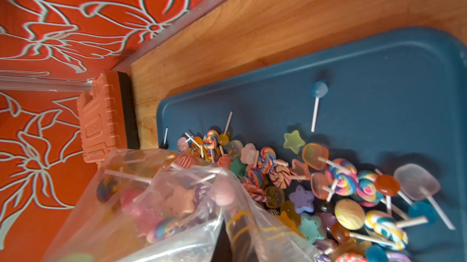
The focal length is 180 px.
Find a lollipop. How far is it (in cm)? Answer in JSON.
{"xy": [367, 195], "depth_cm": 14.7}
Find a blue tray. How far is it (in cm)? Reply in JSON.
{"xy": [399, 113], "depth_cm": 13.7}
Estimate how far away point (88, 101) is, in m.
0.507
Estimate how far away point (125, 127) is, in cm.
41.2
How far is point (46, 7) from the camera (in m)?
0.289
